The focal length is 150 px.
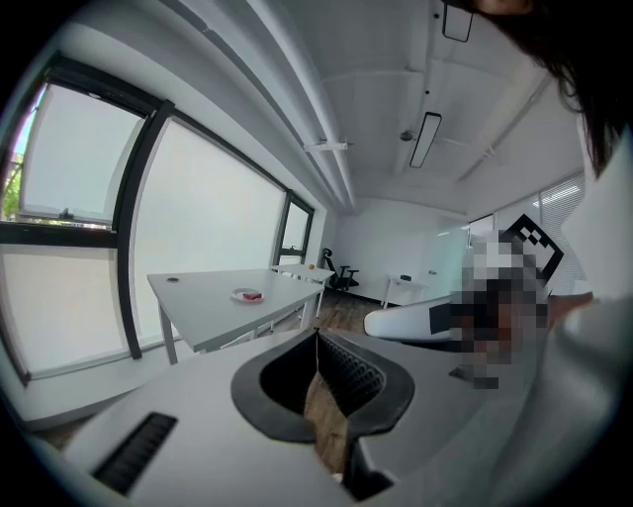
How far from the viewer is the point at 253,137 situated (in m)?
0.86

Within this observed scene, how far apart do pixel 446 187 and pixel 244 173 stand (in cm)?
395.1

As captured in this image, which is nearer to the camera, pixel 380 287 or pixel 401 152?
pixel 401 152

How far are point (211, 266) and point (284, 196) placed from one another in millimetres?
1231

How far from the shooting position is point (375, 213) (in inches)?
123.44

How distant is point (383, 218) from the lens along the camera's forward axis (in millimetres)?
3076

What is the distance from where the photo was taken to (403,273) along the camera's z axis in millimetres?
2897

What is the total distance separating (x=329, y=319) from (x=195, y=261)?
5.929 feet

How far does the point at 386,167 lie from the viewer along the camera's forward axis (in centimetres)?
291.2

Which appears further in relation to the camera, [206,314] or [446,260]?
[446,260]

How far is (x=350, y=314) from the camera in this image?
234.4cm

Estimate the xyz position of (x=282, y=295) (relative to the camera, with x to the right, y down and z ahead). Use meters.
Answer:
(-0.163, 0.204, 0.694)

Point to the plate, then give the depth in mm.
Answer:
(248, 295), 573 mm

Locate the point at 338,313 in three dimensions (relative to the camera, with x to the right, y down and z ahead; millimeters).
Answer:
(365, 974, 2303)

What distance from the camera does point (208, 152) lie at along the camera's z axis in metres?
0.85

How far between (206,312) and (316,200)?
2.05 meters

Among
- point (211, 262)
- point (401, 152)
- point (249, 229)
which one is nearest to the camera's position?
point (211, 262)

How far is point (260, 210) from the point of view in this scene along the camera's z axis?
155.6 cm
